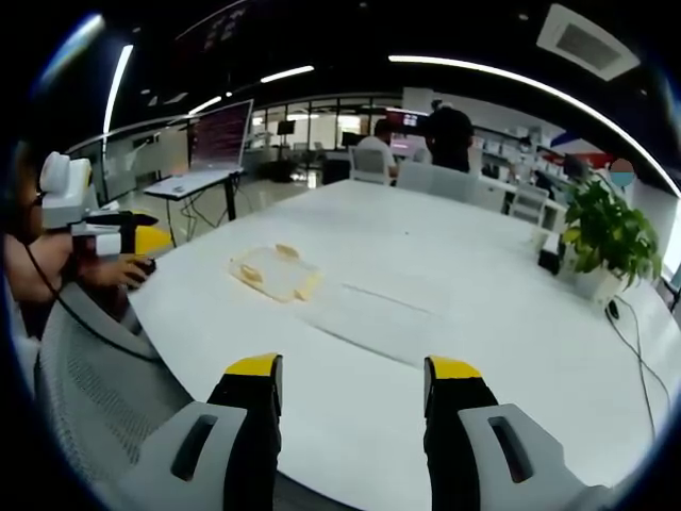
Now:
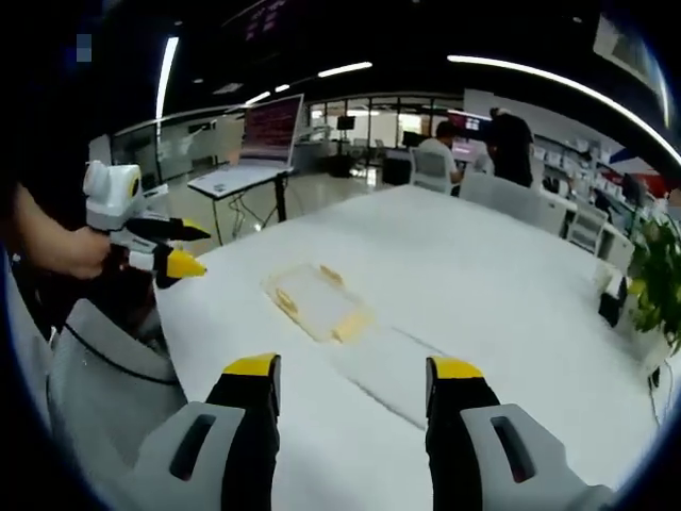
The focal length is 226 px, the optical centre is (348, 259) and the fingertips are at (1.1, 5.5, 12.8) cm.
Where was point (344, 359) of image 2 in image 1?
[308, 312]
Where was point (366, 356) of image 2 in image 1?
[328, 308]
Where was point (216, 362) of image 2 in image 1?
[193, 336]
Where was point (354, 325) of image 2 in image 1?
[314, 287]
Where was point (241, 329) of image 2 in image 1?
[212, 305]
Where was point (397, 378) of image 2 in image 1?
[362, 323]
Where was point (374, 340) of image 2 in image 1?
[333, 296]
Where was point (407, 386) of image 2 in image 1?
[372, 328]
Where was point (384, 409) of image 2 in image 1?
[354, 346]
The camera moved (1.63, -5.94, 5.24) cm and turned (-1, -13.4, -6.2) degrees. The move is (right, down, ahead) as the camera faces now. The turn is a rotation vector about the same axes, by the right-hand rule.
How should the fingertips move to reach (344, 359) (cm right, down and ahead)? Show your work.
In image 1: (308, 312)
Lens distortion: too large to triangulate
Estimated depth ≈ 27.3 cm
Right of the camera ≈ -0.6 cm
Down from the camera ≈ 13.0 cm
From the fingertips = (right, down, depth) − fingertips = (-0.6, 13.0, 27.3) − (1.1, 5.5, 12.8) = (-1.7, 7.5, 14.5) cm
Between the fingers? no
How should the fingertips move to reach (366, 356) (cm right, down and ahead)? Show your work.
In image 1: (328, 308)
Lens distortion: too large to triangulate
Estimated depth ≈ 27.8 cm
Right of the camera ≈ 2.3 cm
Down from the camera ≈ 12.7 cm
From the fingertips = (right, down, depth) − fingertips = (2.3, 12.7, 27.8) − (1.1, 5.5, 12.8) = (1.2, 7.2, 15.0) cm
Between the fingers? no
